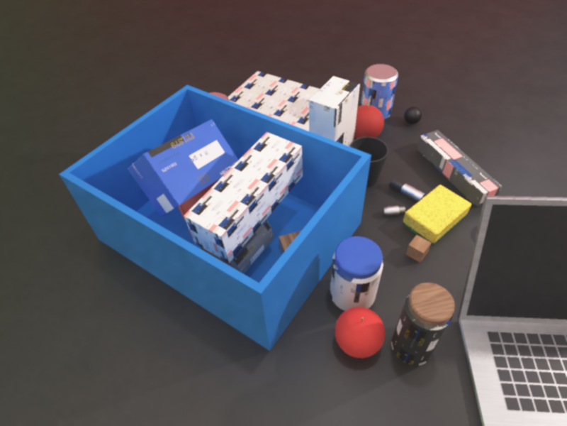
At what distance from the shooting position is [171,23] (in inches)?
54.90

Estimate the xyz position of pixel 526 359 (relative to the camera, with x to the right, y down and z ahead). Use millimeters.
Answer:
(350, 211, 601)

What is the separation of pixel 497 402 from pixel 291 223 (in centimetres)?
43.1

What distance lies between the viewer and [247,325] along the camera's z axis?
0.619m

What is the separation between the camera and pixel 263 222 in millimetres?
705

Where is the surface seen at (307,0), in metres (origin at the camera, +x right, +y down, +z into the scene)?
(0.084, -0.748, 1.471)

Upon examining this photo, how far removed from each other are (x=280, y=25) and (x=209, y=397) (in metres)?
1.158

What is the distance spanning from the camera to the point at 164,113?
79.0 cm

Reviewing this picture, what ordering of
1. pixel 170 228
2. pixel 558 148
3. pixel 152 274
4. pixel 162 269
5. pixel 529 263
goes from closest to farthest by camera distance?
pixel 529 263 → pixel 162 269 → pixel 152 274 → pixel 170 228 → pixel 558 148

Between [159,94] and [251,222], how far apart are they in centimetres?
63.8

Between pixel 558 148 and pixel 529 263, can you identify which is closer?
pixel 529 263

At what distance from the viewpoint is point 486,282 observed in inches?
24.07

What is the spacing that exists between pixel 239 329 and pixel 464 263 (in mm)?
402

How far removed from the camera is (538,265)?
1.944ft

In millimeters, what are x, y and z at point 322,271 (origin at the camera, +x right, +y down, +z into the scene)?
(65, 99, 705)

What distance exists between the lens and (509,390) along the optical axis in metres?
0.574

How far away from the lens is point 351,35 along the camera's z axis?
129.0 cm

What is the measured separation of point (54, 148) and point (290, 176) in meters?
0.621

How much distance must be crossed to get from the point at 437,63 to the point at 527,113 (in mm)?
286

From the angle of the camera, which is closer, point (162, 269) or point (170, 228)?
point (162, 269)

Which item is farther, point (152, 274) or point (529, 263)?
point (152, 274)

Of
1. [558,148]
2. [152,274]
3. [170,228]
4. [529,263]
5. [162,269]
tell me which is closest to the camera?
[529,263]

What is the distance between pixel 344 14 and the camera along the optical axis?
138.6 centimetres
